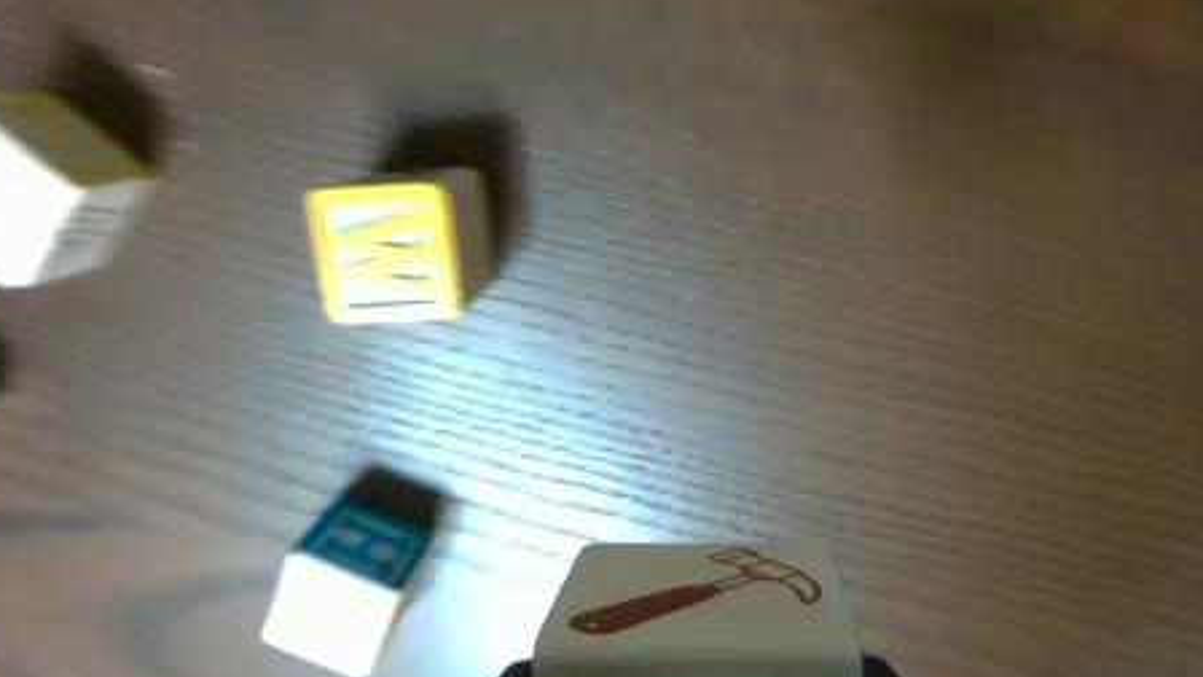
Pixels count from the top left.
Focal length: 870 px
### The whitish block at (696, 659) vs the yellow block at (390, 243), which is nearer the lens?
The whitish block

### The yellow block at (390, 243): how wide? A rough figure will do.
3 centimeters

